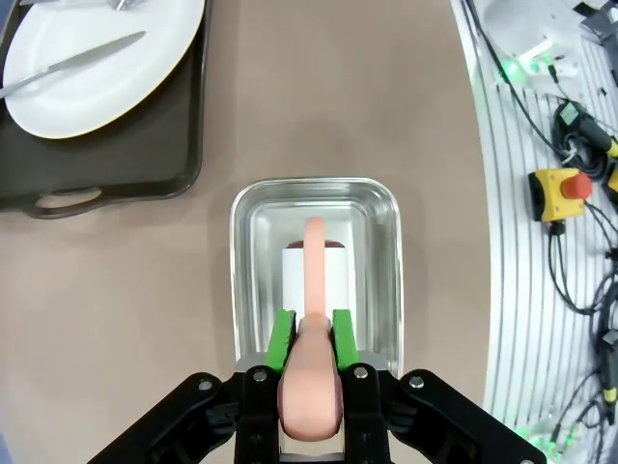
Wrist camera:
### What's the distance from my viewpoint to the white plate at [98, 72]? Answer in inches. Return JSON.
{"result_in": 11.0}

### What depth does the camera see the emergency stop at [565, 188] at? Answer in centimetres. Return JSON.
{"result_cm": 41.9}

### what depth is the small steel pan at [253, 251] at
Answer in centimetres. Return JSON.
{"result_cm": 30.0}

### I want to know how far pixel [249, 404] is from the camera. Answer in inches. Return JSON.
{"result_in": 3.7}

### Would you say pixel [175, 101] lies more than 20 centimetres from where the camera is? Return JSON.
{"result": true}

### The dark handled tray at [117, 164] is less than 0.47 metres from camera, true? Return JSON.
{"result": true}

